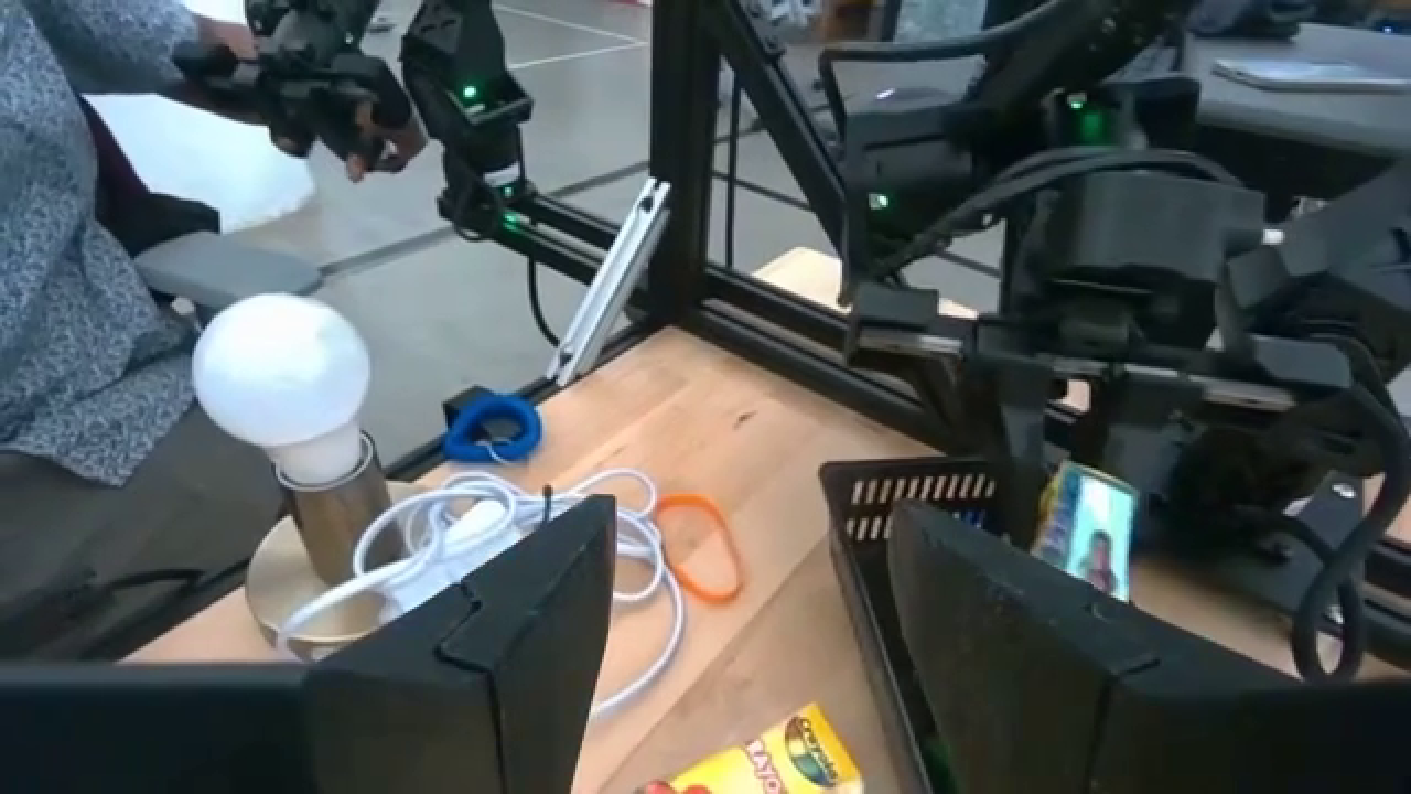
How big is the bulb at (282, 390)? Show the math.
Actual size ≈ 7.1 cm
Endpoints: (282, 294), (282, 475)
Apparent size = 475 - 294 = 181 px
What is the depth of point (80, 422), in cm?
62.0
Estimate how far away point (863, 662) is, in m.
0.31
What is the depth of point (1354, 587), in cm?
32.7
